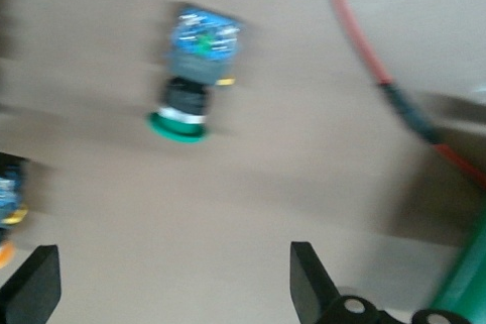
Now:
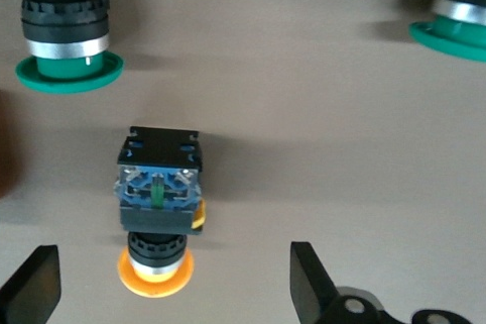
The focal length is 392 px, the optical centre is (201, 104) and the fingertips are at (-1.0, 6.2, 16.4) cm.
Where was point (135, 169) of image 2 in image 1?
out of view
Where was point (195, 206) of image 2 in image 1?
[8, 206]
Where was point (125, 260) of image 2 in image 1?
out of view
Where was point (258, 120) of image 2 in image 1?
[66, 156]
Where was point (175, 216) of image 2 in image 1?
out of view
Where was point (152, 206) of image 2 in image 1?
out of view
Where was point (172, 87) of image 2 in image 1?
[11, 125]
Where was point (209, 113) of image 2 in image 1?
[34, 147]
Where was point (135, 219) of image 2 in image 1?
out of view
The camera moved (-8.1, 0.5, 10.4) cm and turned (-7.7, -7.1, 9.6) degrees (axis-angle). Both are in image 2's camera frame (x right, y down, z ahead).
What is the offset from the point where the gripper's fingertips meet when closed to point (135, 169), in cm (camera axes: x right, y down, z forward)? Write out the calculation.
In image 1: out of view, so can't triangulate
Depth ≈ 16.2 cm
Right of the camera = (x − centre x) × depth ÷ focal length = (135 − 201) × 16.2 ÷ 392 = -2.7 cm
Down from the camera = (y − centre y) × depth ÷ focal length = (169 − 104) × 16.2 ÷ 392 = 2.7 cm
From the fingertips = (right, down, depth) − fingertips = (-2.7, 2.7, 16.2) − (-1.0, 6.2, 16.4) = (-1.7, -3.5, -0.2) cm
Between the fingers? no
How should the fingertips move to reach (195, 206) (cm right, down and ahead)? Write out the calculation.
In image 1: (8, 206)
Lens distortion: small
Corrected for the turn = (8, 206) rotated by (7.7, 7.1, -9.6) degrees = (83, 172)
Disparity in x = 83 − 195 = -112 px
Pixels from centre = 83 − 201 = -118 px
Depth = (focal length × move right − pixels from centre × move ahead) ÷ disparity = (392 × (-8.1) − (-118) × 10.4) ÷ (-112) = (-3175.2 − (-1227.2)) ÷ (-112) = -1948 ÷ (-112) = 17.4 cm
Right of the camera = (x − centre x) × depth ÷ focal length = (195 − 201) × 17.4 ÷ 392 = -0.3 cm
Down from the camera = (y − centre y) × depth ÷ focal length = (206 − 104) × 17.4 ÷ 392 = 4.5 cm
From the fingertips = (right, down, depth) − fingertips = (-0.3, 4.5, 17.4) − (-1.0, 6.2, 16.4) = (0.7, -1.7, 1.0) cm
Between the fingers? maybe
